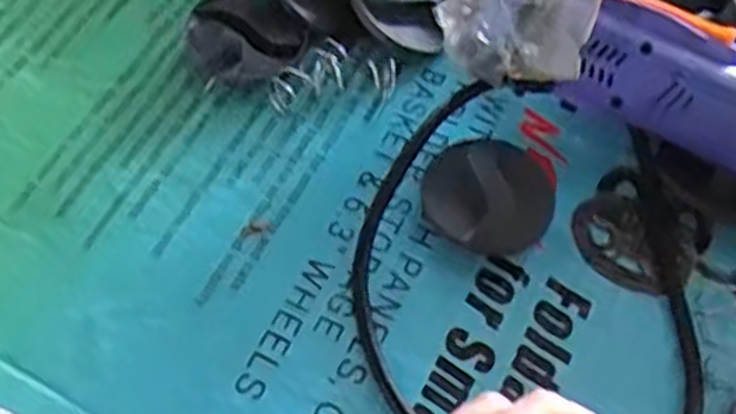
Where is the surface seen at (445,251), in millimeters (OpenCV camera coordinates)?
(34, 20, 392)

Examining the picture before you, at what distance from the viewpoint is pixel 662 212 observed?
407 millimetres

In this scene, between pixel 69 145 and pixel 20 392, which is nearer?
pixel 20 392

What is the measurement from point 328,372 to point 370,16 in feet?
0.59

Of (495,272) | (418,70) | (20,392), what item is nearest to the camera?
(20,392)

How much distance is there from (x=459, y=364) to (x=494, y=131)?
0.404 feet

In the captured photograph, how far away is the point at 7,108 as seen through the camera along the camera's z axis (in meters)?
0.42

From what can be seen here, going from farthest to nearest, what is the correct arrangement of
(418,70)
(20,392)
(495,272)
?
(418,70), (495,272), (20,392)

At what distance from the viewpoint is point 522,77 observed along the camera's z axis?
0.38 m

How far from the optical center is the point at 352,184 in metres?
0.41

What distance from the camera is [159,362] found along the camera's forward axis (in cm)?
35.6

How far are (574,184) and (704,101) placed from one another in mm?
69

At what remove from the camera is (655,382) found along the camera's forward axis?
1.191ft

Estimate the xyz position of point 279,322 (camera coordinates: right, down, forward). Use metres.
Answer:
(-0.036, 0.047, 0.368)

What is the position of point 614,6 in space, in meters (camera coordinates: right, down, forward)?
(0.102, -0.083, 0.376)

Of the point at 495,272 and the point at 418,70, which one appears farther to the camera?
the point at 418,70

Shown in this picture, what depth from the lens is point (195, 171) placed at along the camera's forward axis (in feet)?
1.33

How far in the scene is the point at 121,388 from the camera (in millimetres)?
349

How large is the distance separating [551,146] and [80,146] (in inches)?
8.60

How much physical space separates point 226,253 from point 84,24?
155 millimetres

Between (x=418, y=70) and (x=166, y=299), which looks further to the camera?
(x=418, y=70)

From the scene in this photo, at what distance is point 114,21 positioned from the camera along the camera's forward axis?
45.5 centimetres

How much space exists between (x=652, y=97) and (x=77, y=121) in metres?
0.26
